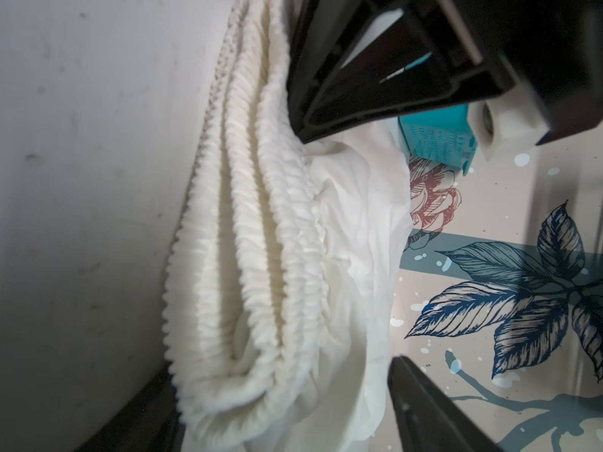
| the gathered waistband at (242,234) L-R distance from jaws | 0.016m to the left. |
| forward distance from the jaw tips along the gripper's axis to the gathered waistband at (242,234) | 0.006m. |
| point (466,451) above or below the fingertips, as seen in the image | Below. |
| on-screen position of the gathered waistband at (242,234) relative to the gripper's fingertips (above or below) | Above. |
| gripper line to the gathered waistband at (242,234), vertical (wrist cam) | 0.050m up. |
